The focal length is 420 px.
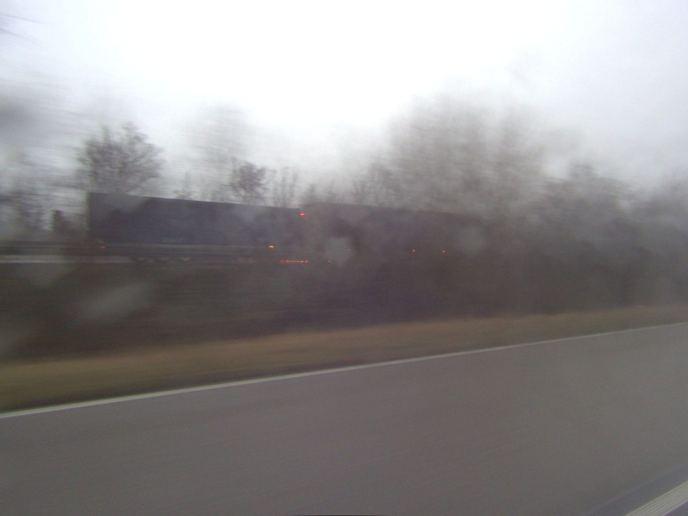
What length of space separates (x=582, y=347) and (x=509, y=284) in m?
7.10

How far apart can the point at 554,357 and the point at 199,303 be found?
837 cm

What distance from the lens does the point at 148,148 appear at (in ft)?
40.5

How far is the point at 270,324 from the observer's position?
1066 centimetres

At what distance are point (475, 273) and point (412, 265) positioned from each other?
2629mm

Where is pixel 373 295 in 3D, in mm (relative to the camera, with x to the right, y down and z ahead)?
(821, 1025, 12077)

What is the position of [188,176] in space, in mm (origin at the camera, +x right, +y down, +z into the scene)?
(-4259, -2161, 11626)

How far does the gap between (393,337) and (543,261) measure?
9.81 metres

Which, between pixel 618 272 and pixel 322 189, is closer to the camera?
pixel 322 189

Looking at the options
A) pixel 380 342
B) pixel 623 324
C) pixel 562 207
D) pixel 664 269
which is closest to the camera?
pixel 380 342

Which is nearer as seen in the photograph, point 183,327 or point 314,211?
point 183,327

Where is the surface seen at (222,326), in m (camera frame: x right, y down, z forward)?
(-2.93, 1.59, 10.20)

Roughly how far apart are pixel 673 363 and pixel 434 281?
695 cm

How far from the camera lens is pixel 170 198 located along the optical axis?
12895 mm

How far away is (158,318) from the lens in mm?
9454

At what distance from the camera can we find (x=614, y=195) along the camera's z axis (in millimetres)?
18976

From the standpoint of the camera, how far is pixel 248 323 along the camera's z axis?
10.2 meters

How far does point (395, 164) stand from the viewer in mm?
13522

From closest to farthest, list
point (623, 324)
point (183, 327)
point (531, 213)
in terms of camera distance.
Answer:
point (183, 327) → point (623, 324) → point (531, 213)

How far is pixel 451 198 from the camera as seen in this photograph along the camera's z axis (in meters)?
14.6

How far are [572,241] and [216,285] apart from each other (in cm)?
1322

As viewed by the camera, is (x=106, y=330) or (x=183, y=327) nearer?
(x=106, y=330)

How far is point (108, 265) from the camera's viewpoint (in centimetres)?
888
